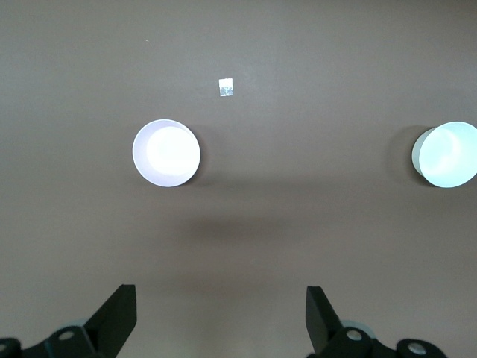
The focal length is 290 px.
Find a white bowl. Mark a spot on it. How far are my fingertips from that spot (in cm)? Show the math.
Where the fingertips would meet: pixel (222, 291), depth ≈ 16.4 cm
White bowl: pixel (446, 156), depth ≈ 55.3 cm
Forward = object depth - fingertip depth = 55.3 - 16.4 = 38.9 cm
Right of the fingertips ≈ 40.7 cm
Down from the fingertips ≈ -11.2 cm
Distance = √(forward² + right² + down²) = √(38.9² + 40.7² + (-11.2)²) = 57.4 cm
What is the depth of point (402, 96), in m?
0.536
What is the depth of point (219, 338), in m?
0.640
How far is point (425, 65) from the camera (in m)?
0.525
